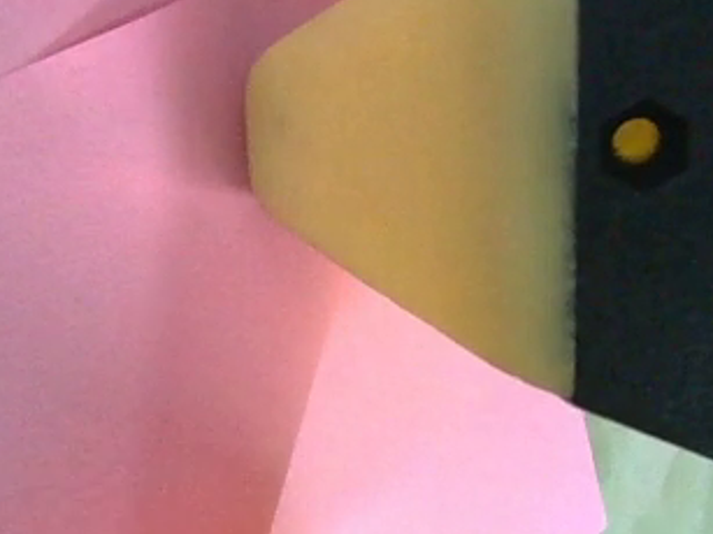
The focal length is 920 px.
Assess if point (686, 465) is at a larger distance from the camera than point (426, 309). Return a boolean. True
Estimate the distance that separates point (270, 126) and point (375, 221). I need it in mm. Approx. 17 mm.
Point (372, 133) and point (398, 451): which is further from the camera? Point (398, 451).
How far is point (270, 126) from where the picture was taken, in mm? Approx. 84 mm.
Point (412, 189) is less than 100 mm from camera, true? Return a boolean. True
